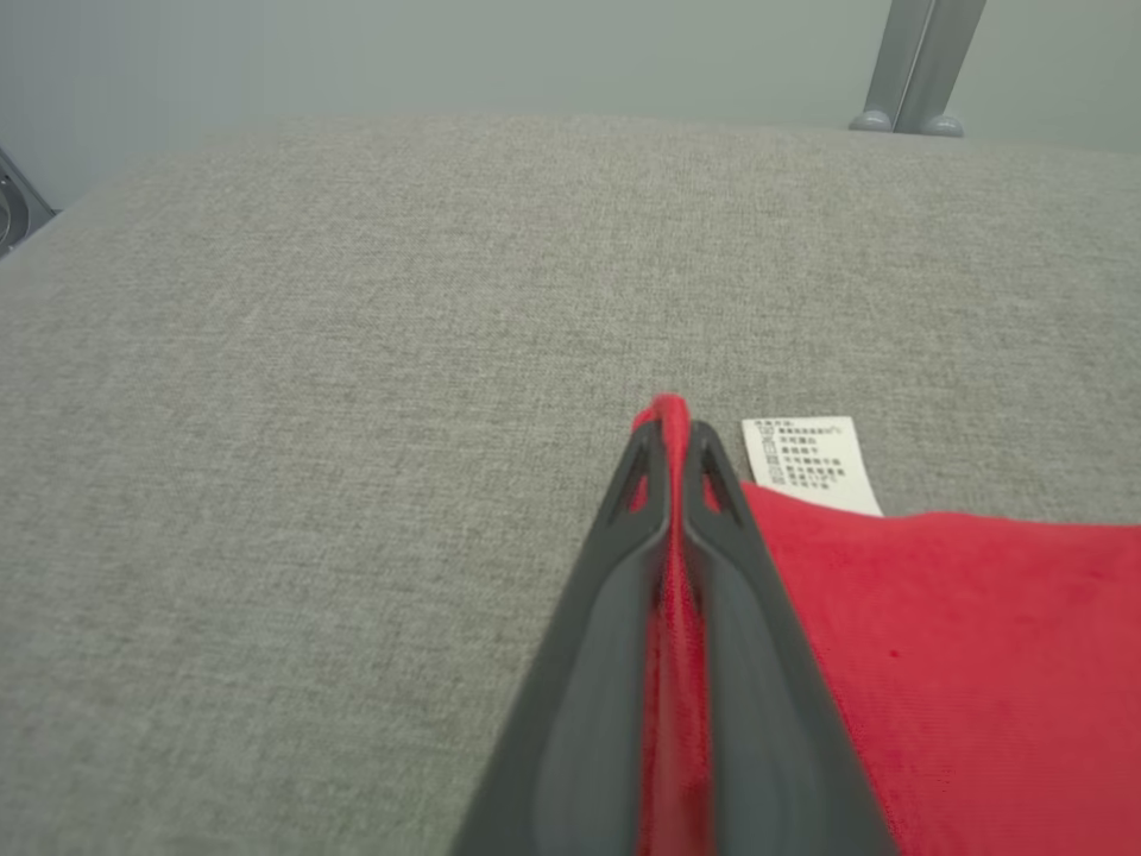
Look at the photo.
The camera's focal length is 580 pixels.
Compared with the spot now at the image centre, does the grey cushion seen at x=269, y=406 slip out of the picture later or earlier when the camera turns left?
later
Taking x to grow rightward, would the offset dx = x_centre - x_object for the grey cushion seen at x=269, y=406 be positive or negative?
positive
